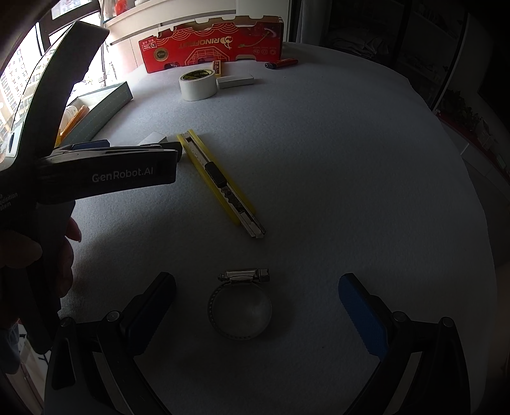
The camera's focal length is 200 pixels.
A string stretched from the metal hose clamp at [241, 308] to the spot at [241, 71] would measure 328 millimetres.
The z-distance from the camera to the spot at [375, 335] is 61 millimetres.
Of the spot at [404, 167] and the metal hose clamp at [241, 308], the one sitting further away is the spot at [404, 167].
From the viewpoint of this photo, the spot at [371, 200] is 141 millimetres away.
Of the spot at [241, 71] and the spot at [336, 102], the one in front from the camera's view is the spot at [336, 102].
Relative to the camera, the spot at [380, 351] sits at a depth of 53 millimetres.
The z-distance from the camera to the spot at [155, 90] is 239 millimetres.
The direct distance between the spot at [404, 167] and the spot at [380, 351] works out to 188 millimetres.
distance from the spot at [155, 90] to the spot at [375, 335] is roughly 381 millimetres
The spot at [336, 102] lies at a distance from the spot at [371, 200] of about 157 millimetres.
